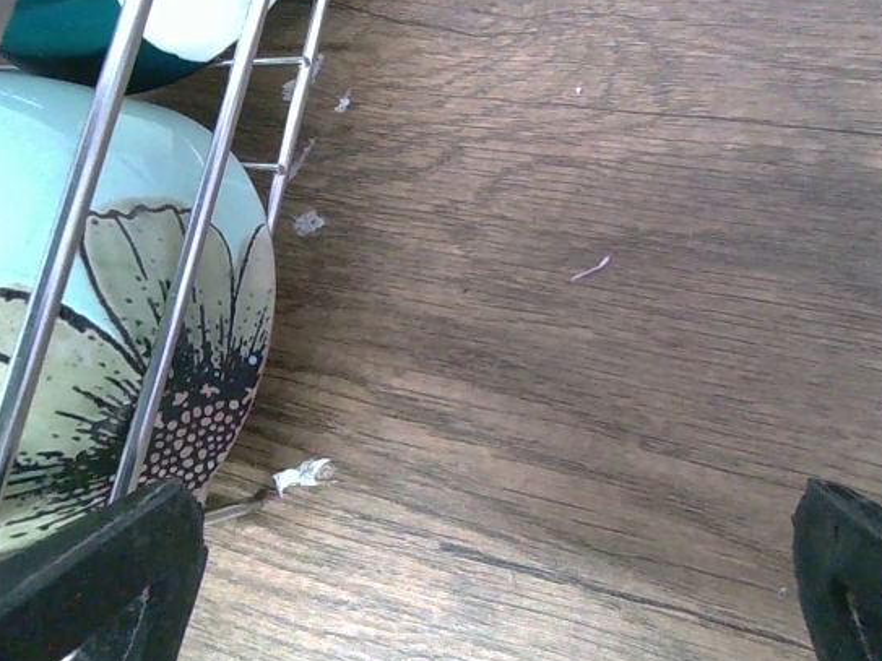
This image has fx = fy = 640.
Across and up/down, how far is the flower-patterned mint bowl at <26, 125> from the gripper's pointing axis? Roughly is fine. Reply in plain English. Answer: Shift 9 cm left and 5 cm up.
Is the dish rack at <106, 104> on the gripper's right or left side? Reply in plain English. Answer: left
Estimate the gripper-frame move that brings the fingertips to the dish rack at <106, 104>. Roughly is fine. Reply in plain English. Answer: Move 6 cm left, 6 cm up and 3 cm forward.
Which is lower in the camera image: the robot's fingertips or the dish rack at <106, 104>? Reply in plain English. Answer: In the camera image, the robot's fingertips appear lower than the dish rack at <106, 104>.
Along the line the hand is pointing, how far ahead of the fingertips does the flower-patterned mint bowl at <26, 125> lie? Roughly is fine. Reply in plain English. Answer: 5 cm in the pointing direction.
